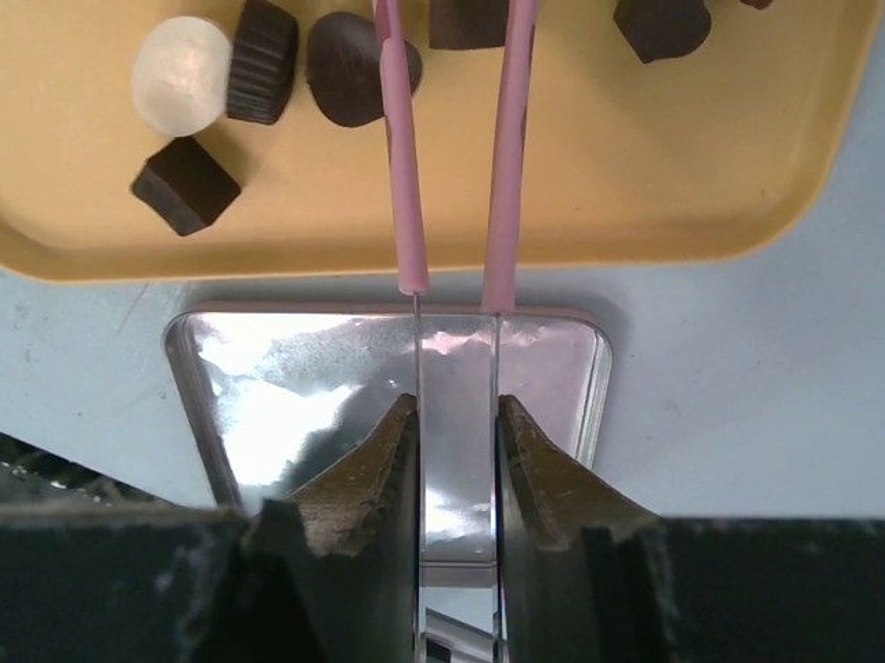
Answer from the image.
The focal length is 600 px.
Input: distance gripper fingertips→the dark block at (185,185)?
[A] 6.6 centimetres
[B] 20.6 centimetres
[C] 11.7 centimetres
Output: C
Input: Is the dark cup at (263,61) on the gripper's line, within 3.3 centimetres?
[A] Yes
[B] No
Output: B
Input: gap between jaw tips and the yellow tray at (35,235)?
[A] 18.6 centimetres
[B] 36.1 centimetres
Output: A
